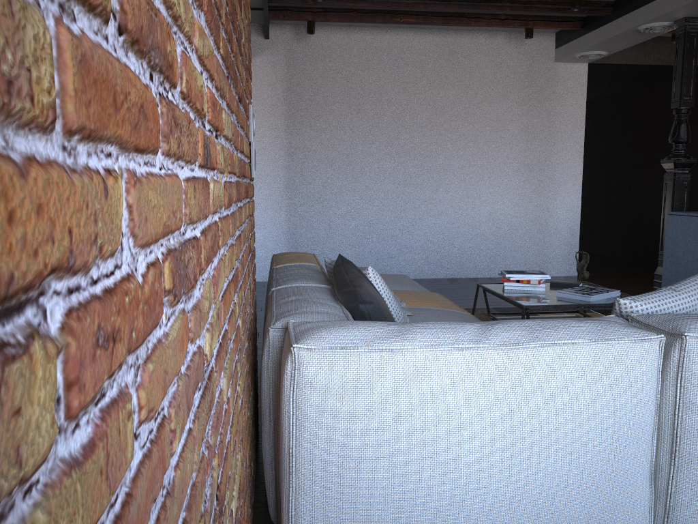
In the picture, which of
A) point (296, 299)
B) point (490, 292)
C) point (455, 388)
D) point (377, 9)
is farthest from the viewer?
point (377, 9)

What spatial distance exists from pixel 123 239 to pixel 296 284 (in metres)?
2.10

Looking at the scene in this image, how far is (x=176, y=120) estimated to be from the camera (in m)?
0.56

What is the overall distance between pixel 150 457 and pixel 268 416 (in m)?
1.45

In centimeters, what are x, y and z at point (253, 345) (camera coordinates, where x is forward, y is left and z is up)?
(219, 35, -29)

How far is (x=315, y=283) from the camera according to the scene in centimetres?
252

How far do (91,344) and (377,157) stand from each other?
6491mm

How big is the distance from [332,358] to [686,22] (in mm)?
4876

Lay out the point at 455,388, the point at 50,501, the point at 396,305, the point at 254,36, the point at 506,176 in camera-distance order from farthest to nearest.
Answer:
the point at 506,176
the point at 254,36
the point at 396,305
the point at 455,388
the point at 50,501

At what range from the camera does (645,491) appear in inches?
65.7

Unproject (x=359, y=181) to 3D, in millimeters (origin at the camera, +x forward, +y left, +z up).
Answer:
(6661, -116, 933)

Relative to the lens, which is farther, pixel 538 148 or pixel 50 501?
pixel 538 148

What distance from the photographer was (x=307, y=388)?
4.97 feet

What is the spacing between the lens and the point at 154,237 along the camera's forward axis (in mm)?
450

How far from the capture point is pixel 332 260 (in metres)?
2.78

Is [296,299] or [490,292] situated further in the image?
[490,292]

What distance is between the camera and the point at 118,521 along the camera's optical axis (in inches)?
13.5

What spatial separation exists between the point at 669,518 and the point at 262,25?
5.92m

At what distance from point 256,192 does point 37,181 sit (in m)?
6.42

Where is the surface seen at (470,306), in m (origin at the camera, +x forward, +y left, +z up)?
(5.29, -1.06, -0.36)

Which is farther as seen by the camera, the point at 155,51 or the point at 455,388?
the point at 455,388

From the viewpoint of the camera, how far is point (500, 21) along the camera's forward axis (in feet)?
19.6

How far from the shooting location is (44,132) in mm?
246
